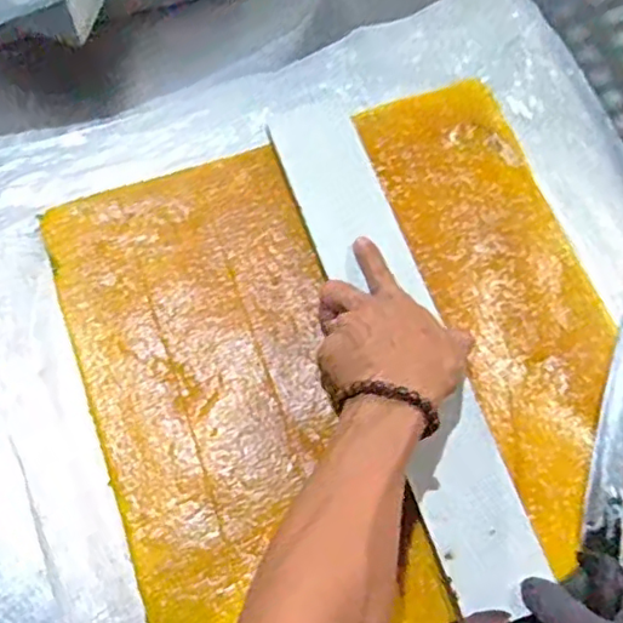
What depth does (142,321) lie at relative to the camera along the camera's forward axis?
22.57 inches

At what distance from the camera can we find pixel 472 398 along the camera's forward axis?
0.533 meters

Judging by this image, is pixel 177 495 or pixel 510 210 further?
pixel 510 210

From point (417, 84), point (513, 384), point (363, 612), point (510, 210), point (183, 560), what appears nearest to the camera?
point (363, 612)

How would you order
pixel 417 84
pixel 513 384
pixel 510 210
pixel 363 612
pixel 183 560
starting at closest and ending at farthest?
pixel 363 612
pixel 183 560
pixel 513 384
pixel 510 210
pixel 417 84

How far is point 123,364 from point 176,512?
13.1 cm

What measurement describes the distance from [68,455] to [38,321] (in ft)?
0.415

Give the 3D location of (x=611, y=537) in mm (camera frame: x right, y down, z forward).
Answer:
(207, 157, 479)

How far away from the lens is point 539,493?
533 mm

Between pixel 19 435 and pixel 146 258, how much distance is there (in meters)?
0.186

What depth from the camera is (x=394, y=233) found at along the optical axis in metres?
0.584

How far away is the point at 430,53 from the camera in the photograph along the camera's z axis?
0.733 metres

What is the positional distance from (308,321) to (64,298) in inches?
8.25

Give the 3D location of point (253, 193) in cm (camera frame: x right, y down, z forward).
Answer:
(-5.2, -10.4, 62.3)

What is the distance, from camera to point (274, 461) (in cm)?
53.3

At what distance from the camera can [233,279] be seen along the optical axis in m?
0.593

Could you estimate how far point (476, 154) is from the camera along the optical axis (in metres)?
0.655

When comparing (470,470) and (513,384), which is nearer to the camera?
(470,470)

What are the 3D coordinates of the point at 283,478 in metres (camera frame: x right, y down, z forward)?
(-0.022, 0.130, 0.526)

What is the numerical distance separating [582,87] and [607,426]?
1.211 feet

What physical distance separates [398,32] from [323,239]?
0.282 metres

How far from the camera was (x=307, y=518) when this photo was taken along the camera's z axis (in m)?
0.364

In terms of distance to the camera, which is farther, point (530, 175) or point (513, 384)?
point (530, 175)
